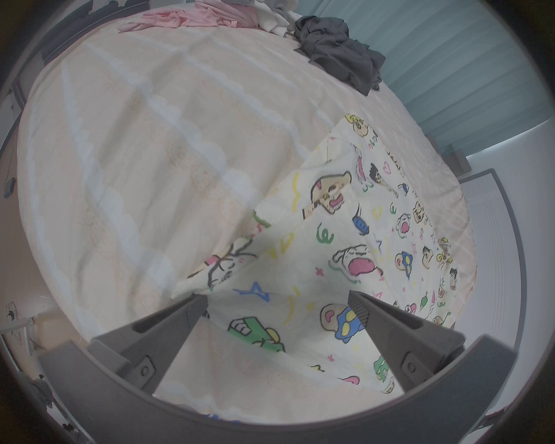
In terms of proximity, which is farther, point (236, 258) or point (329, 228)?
point (329, 228)

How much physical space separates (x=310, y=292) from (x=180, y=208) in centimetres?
10.6

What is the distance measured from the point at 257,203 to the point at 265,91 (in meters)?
0.140

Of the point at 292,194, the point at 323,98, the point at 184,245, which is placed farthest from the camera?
the point at 323,98

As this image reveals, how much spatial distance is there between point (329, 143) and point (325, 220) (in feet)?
0.305

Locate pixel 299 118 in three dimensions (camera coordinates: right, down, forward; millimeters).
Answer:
(25, -116, 145)

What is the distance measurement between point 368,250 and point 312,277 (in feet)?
0.267

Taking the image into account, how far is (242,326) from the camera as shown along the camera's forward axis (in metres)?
0.080

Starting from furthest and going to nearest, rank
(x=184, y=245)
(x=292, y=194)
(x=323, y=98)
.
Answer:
(x=323, y=98) → (x=292, y=194) → (x=184, y=245)

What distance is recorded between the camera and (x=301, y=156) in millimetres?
133

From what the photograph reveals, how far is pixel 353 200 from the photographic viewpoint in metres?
0.133

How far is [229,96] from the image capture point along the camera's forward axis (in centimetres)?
11.9

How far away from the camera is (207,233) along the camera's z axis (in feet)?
0.294

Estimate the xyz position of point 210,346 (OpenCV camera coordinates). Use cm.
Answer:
(-4.3, 7.9, 7.3)

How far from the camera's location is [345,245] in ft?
0.416

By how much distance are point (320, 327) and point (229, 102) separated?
0.708 feet

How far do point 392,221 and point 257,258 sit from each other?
196 mm

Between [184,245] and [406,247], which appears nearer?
[184,245]

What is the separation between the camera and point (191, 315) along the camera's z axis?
0.067 meters

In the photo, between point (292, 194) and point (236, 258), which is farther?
point (292, 194)

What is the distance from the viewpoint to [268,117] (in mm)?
129

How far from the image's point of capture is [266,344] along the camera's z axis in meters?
0.082

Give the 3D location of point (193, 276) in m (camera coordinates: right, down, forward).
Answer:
(-0.050, 0.032, 0.079)
